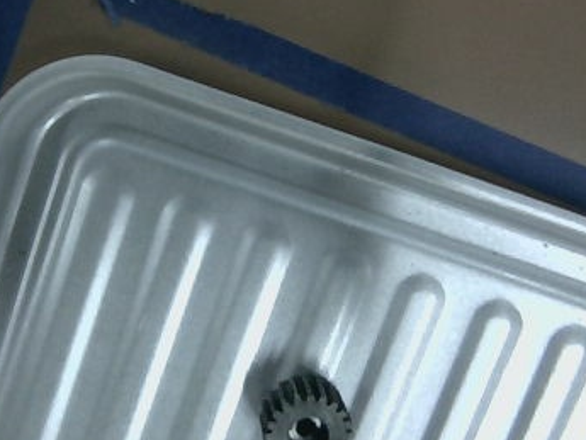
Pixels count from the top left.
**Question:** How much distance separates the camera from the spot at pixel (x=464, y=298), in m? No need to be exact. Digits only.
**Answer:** 0.20

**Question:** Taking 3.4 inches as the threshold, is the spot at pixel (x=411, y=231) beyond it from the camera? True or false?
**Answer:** true

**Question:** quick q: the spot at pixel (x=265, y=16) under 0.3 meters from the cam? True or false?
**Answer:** true

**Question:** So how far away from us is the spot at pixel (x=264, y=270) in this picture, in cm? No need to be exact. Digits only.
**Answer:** 19

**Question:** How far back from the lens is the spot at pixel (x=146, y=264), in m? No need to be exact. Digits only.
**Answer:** 0.19

